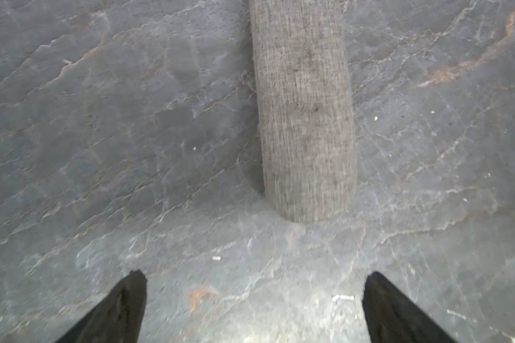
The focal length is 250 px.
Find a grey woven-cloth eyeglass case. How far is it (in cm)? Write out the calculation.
Location: (298, 40)
Edge pixels: (257, 96), (350, 88)
Apparent size = √((350 − 257)² + (96 − 88)²) = 93 px
Actual size ≈ 5.9 cm
Depth = focal length × actual size ÷ apparent size = 250 × 5.9 ÷ 93 = 15.9 cm
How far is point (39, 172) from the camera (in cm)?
16.9
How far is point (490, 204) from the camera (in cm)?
19.3
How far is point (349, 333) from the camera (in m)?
0.174
